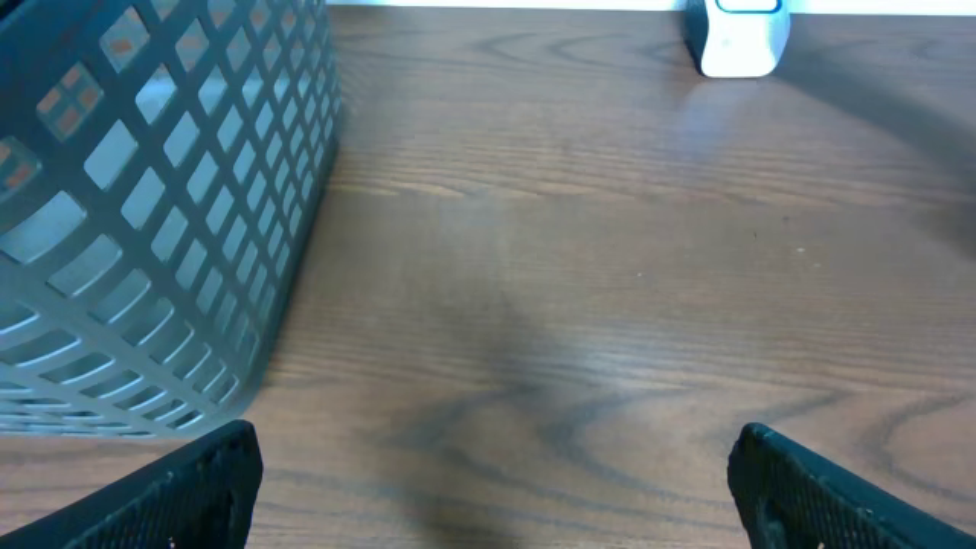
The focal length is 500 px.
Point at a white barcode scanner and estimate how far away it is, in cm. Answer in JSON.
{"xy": [737, 28], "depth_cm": 51.1}
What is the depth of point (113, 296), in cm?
19.3
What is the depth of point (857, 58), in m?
0.59
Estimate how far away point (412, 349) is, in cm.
36.3
